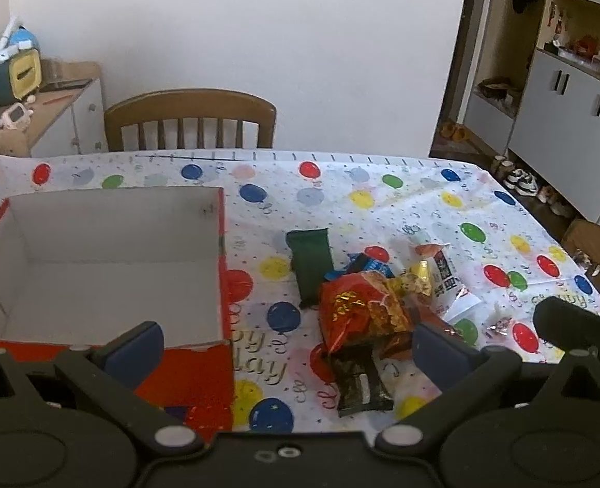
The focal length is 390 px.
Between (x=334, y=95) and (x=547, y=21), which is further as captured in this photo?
(x=547, y=21)

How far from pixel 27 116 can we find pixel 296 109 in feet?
2.91

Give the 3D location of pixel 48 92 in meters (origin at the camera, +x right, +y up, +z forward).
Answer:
(-0.718, 0.429, 0.872)

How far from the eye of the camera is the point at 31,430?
5.0 centimetres

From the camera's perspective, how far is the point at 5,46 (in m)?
0.77

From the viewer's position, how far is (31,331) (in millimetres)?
347

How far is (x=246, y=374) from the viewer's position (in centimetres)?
35.6

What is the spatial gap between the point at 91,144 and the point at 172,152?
1.774ft

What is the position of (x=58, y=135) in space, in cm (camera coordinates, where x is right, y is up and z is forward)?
(-59.0, 26.3, 78.5)

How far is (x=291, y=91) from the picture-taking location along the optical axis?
1.26 metres

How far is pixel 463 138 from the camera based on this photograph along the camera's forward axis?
2851 millimetres

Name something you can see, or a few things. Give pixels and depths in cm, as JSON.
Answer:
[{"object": "balloon-print cloth", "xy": [403, 198], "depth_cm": 63.7}, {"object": "red-orange bag", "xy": [364, 305], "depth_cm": 34.8}, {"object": "dark green packet", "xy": [310, 266], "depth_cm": 44.1}, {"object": "red cardboard box", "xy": [175, 367], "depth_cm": 26.8}]

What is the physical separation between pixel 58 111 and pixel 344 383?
88.9cm

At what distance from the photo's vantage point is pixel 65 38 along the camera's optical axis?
96.5 cm

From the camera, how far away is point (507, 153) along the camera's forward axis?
8.070ft

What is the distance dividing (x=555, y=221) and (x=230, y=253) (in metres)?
2.32

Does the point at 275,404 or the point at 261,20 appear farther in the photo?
the point at 261,20

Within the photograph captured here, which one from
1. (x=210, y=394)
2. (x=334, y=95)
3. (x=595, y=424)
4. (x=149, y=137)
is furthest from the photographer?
(x=334, y=95)
